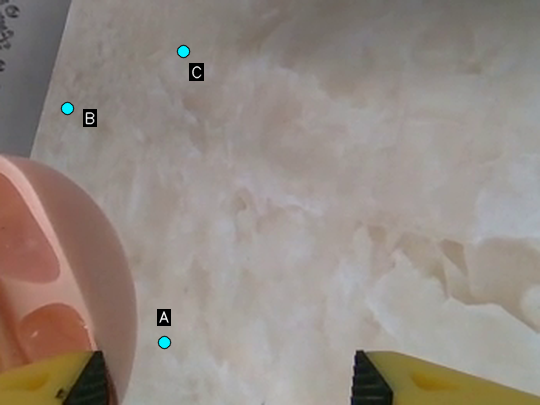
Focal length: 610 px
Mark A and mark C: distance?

Around 0.190 metres

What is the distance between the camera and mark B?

Around 0.556 metres

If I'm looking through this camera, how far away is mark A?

Around 0.371 metres

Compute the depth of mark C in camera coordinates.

Around 0.406 metres

